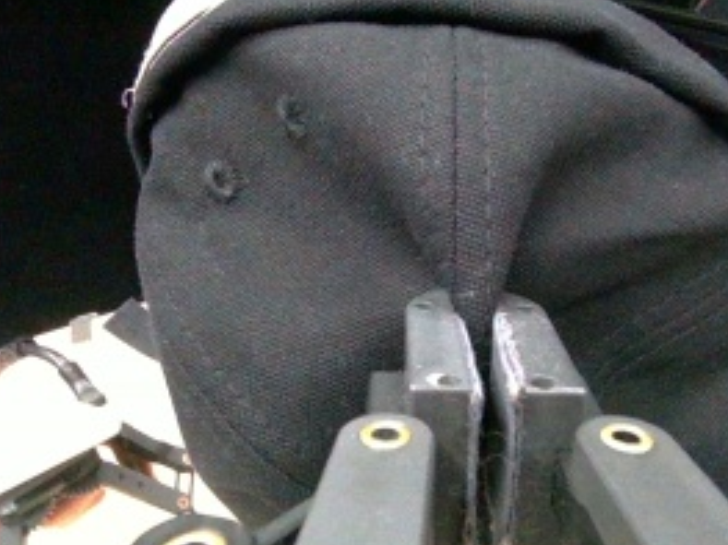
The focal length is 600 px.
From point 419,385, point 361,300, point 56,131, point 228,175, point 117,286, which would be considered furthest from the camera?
point 117,286

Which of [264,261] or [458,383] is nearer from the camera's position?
[458,383]

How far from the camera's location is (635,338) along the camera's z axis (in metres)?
0.113

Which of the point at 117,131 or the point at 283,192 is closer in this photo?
the point at 283,192

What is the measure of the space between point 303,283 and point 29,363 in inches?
9.27

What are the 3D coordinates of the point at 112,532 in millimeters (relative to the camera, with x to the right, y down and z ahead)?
(-174, 181, 423)

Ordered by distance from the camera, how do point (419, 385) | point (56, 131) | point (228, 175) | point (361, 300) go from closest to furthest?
point (419, 385), point (361, 300), point (228, 175), point (56, 131)

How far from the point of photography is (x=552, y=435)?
7.3cm

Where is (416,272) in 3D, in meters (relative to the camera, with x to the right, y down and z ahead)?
(0.009, 0.000, 0.101)

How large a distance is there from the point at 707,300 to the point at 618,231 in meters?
0.028

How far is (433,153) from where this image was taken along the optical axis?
96 mm

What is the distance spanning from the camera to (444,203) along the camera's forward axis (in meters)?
0.095

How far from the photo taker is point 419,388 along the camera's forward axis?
75mm

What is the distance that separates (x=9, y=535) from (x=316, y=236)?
0.264 metres

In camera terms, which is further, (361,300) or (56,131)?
(56,131)

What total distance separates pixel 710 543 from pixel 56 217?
1.292 metres

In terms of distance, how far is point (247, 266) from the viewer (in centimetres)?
11.9

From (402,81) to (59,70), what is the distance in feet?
3.747

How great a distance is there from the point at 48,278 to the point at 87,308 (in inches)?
4.01

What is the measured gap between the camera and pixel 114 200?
3.997 feet

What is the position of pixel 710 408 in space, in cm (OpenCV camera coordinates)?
(7.3, 2.9, 12.1)

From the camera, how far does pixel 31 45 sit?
40.61 inches

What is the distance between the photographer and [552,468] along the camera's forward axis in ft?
0.242
